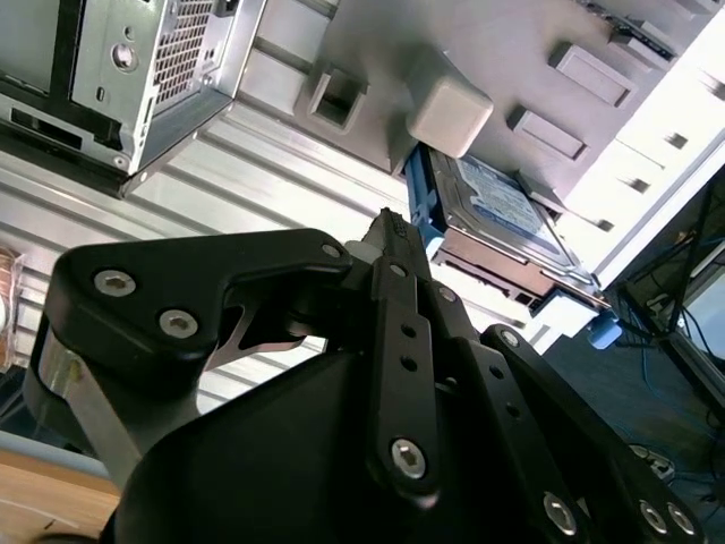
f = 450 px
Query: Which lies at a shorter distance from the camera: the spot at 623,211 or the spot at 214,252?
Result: The spot at 214,252.
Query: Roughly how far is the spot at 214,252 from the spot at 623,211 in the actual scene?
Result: 36.8 centimetres.
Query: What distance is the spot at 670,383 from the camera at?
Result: 157.1 centimetres.
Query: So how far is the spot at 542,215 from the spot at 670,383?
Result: 166.5 centimetres.
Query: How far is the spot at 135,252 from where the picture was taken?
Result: 8.6 centimetres.
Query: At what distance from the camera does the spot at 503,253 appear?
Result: 21.3 centimetres.
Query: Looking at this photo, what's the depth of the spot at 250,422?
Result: 6.8 centimetres.
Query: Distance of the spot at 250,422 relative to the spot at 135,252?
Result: 4.2 centimetres.
